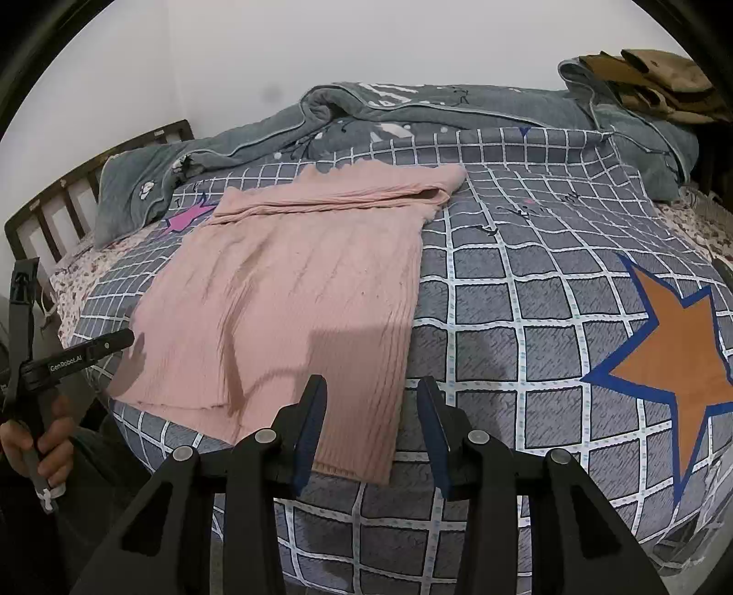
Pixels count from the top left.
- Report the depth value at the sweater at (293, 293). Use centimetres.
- Close to 19.5 cm.
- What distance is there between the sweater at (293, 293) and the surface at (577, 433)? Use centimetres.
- Roughly 20.1 cm in a straight line.
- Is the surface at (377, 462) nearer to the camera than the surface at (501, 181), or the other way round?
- The surface at (377, 462) is nearer.
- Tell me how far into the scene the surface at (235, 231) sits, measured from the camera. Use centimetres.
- I'd estimate 31.1 cm.
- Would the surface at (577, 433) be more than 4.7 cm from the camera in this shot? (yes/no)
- yes
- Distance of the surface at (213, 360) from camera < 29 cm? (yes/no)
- yes
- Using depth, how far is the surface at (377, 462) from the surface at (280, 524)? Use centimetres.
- It comes to 7.8 cm.
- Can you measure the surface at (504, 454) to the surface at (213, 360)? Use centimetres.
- roughly 18.0 cm
